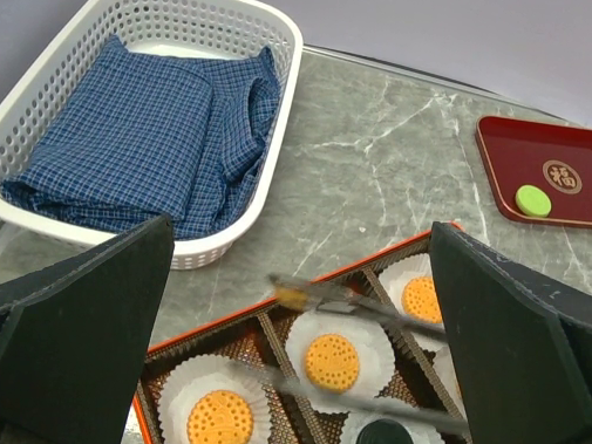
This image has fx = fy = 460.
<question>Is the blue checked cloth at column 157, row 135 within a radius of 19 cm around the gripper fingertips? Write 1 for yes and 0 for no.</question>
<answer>0</answer>
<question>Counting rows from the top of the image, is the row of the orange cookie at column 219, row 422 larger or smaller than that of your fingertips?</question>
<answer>Larger.</answer>
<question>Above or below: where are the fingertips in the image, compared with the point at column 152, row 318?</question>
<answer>Above.</answer>
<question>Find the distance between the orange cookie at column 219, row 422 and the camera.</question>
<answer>34.5 cm.</answer>
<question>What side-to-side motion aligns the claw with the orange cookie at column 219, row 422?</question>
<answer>Left 6.9 cm.</answer>
